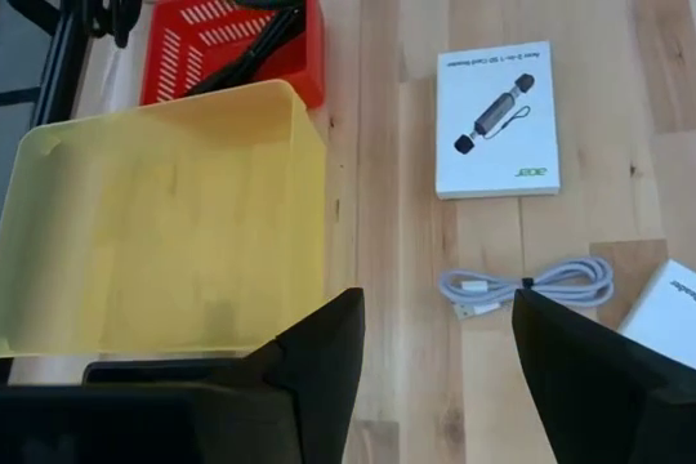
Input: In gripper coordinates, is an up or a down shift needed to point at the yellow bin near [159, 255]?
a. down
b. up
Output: a. down
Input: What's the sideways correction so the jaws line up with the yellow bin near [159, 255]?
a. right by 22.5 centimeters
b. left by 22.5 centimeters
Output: b. left by 22.5 centimeters
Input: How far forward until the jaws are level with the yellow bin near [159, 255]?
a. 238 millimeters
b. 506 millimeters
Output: a. 238 millimeters
